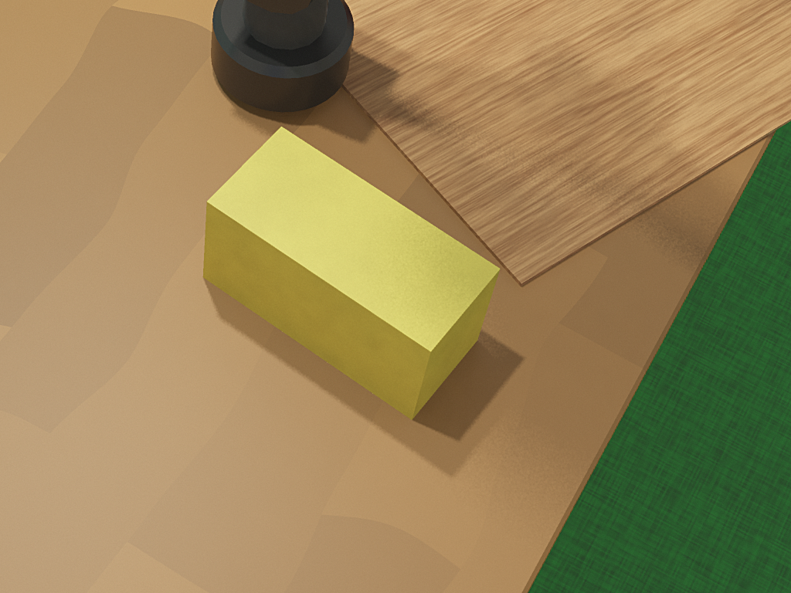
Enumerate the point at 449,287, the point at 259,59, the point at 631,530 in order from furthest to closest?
the point at 631,530
the point at 259,59
the point at 449,287

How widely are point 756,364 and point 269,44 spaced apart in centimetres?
85.8

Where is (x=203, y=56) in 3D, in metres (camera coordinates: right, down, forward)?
(-0.100, -0.125, 0.888)

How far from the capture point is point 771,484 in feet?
4.979

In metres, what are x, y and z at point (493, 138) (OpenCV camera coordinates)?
(0.051, -0.081, 0.879)

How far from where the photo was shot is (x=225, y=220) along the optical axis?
2.509ft

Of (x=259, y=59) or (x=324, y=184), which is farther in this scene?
(x=259, y=59)

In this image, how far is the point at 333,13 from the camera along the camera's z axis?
864 millimetres

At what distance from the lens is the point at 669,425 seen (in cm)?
153.7

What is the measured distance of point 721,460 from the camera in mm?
1525

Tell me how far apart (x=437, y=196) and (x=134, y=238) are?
0.501ft

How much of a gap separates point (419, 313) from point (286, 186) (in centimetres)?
8.7

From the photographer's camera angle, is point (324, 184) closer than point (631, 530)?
Yes

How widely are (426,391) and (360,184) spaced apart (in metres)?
0.099

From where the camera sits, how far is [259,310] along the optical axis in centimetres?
80.4

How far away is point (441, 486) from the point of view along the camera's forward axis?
2.533ft

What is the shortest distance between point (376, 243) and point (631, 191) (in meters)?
0.172

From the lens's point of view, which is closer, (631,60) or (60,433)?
(60,433)

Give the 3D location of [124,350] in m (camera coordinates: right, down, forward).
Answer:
(-0.125, 0.025, 0.790)

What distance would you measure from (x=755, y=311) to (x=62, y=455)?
38.91 inches

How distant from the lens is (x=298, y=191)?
0.772m

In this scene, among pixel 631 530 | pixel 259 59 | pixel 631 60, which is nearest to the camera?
pixel 259 59

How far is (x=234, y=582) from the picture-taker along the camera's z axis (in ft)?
2.414
